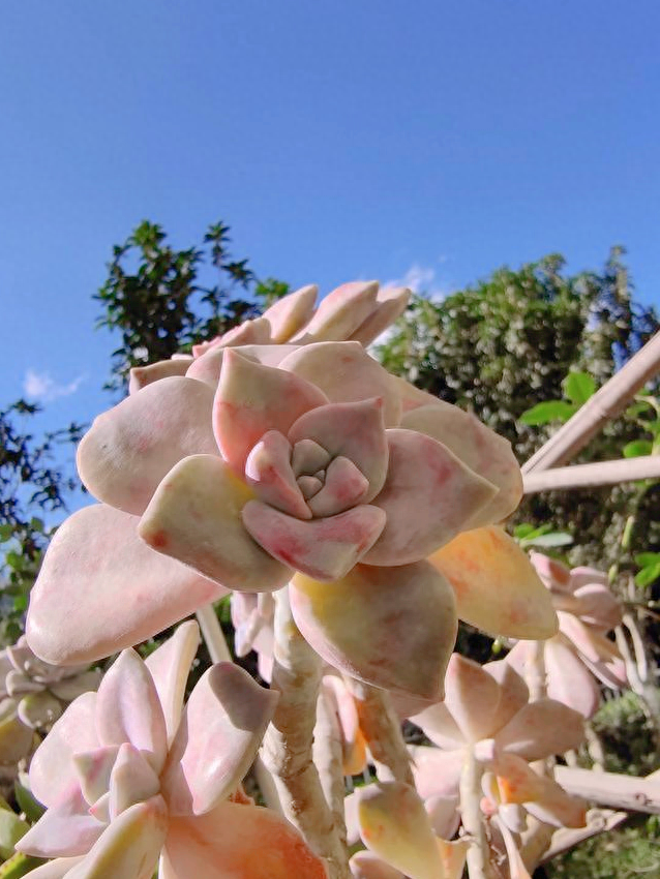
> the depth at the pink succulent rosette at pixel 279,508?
23.2 cm
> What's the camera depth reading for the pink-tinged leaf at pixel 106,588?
23.6 cm
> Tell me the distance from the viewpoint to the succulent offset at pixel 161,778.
25.9 cm
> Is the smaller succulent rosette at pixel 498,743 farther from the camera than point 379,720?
yep
